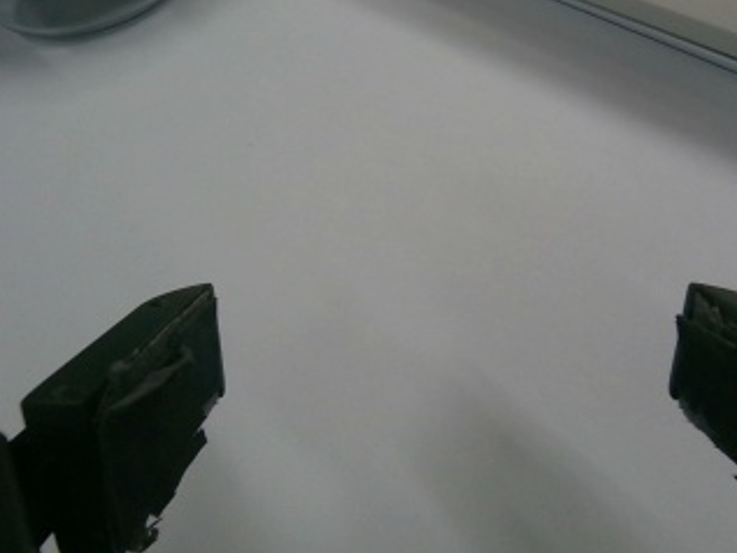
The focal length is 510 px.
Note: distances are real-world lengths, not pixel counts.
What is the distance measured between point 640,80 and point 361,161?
13.0cm

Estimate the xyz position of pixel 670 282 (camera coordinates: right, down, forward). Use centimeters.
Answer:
(10.0, 0.2, 16.0)

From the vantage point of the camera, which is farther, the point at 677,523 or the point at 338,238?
the point at 338,238

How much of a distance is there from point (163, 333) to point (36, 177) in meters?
0.21

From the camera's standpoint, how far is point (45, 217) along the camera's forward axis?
0.22 metres

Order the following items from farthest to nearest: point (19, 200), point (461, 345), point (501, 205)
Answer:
1. point (19, 200)
2. point (501, 205)
3. point (461, 345)

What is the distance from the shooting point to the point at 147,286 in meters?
0.19

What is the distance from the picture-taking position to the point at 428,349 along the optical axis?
0.529ft

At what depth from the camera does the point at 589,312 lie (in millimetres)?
159

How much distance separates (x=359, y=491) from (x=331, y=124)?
15.8 cm

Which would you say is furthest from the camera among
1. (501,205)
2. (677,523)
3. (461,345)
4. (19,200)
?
(19,200)

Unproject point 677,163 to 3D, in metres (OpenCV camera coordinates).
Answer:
(0.120, -0.044, 0.187)

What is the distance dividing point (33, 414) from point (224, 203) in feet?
0.53

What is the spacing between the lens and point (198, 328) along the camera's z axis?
83 mm

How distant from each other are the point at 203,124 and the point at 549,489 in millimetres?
213

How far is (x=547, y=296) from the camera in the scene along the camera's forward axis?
0.17 meters

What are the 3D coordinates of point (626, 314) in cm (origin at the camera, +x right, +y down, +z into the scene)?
(8.3, 1.2, 15.6)

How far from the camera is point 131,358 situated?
2.71 inches

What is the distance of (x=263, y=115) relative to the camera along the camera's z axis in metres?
0.24

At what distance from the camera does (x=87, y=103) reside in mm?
268

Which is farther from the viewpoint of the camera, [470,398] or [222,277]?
[222,277]

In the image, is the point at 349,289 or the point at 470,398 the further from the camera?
the point at 349,289
